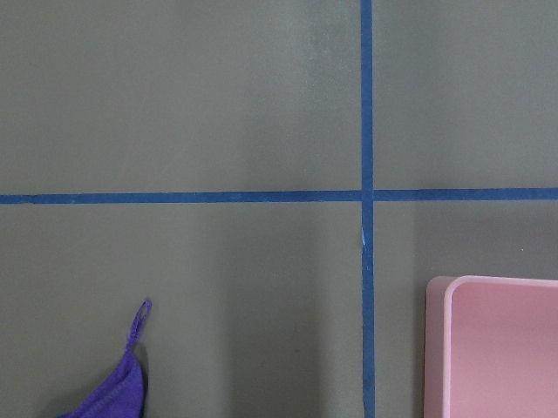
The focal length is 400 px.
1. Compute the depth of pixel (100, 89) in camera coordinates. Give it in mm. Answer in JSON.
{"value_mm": 410}
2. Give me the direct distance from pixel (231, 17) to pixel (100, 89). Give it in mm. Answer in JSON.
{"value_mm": 151}
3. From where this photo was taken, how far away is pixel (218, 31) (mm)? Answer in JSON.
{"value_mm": 394}
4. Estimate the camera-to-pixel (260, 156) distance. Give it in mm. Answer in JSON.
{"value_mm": 379}
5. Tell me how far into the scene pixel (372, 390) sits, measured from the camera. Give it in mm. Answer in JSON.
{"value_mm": 349}
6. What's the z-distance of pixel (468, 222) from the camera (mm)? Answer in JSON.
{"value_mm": 347}
